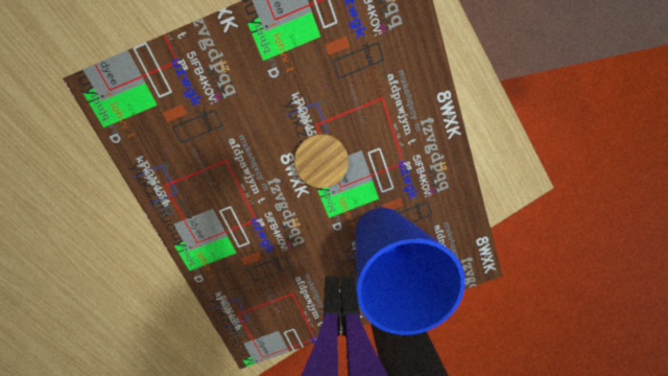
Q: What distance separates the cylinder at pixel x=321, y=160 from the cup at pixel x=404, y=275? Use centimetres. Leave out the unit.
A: 13.4
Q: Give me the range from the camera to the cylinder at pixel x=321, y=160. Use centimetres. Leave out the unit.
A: 24.3
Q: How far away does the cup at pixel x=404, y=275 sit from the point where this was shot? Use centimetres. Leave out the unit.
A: 25.6
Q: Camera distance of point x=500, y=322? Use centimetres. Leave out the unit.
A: 134.4
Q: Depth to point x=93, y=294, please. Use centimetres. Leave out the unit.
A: 29.8
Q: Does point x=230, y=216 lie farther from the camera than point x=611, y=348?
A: no
